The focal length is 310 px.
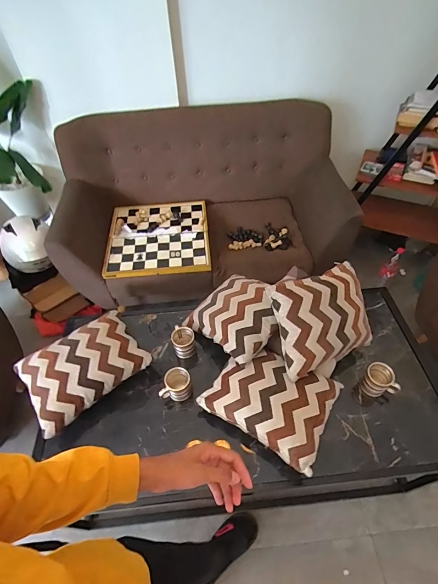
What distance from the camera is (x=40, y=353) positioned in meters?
0.973

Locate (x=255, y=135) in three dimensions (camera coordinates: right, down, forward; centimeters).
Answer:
(17.6, -75.3, 150.9)

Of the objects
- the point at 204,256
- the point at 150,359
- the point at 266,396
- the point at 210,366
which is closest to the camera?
the point at 266,396

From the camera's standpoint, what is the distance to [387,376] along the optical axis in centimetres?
93.7

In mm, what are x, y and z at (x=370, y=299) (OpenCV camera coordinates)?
(574, 30, 1186)

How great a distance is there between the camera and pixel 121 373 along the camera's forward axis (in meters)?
0.956

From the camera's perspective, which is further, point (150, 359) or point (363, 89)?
point (363, 89)

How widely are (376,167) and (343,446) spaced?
54.16 inches

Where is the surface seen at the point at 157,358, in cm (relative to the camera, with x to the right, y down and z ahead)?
(-21.5, 23.1, 109.4)

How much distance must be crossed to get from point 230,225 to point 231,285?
0.709 meters

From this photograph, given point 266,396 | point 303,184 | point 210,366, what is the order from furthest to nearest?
1. point 303,184
2. point 210,366
3. point 266,396

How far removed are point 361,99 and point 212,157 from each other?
925 millimetres

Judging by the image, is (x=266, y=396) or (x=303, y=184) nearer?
(x=266, y=396)

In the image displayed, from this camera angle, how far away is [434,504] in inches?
47.72

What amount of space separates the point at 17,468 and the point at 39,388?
0.611 m

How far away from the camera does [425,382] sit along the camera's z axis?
3.215ft

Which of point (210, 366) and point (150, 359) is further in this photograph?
point (210, 366)

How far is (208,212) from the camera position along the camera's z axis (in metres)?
1.721

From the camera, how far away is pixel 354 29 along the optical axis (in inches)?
56.53

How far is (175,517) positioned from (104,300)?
999 millimetres

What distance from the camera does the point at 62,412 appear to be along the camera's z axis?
89.0 centimetres

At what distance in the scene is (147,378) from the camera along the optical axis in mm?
1046

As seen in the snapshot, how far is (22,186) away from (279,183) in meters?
1.410
